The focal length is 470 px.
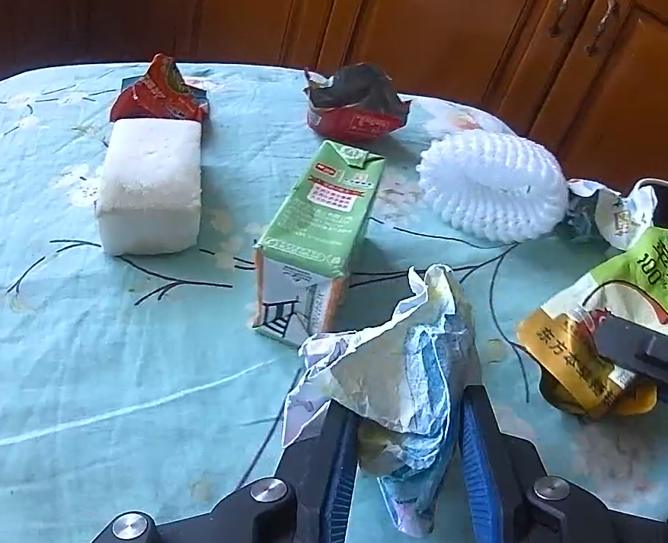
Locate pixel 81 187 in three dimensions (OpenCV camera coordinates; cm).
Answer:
(-15.0, -4.9, 24.8)

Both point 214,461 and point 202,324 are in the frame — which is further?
point 202,324

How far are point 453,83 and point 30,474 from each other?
0.88 m

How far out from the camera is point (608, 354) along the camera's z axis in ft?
0.57

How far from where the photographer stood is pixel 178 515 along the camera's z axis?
14.2 centimetres

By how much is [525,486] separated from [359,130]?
0.901 feet

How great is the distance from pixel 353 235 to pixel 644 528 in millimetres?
146

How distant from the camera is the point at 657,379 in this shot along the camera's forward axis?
15.8cm

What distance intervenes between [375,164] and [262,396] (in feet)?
0.39

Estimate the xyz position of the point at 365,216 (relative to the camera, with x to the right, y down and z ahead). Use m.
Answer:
(0.014, -0.024, 0.203)

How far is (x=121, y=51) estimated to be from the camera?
125.1 cm

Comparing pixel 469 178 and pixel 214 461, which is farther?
pixel 469 178

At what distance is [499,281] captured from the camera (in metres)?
0.26

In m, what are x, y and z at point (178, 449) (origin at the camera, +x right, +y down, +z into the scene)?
(-0.059, 0.064, 0.159)

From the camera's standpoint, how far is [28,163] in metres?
0.25

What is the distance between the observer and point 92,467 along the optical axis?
14.6 centimetres

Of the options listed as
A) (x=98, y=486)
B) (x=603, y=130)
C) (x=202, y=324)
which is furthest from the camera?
(x=603, y=130)

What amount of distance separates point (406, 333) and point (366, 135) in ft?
0.76

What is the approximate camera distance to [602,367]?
7.12 inches

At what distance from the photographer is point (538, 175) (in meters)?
0.25

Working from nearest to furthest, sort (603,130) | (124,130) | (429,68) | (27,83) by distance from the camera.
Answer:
(124,130), (27,83), (603,130), (429,68)

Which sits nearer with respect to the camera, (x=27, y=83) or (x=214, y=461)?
(x=214, y=461)

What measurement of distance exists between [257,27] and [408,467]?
108.2 cm
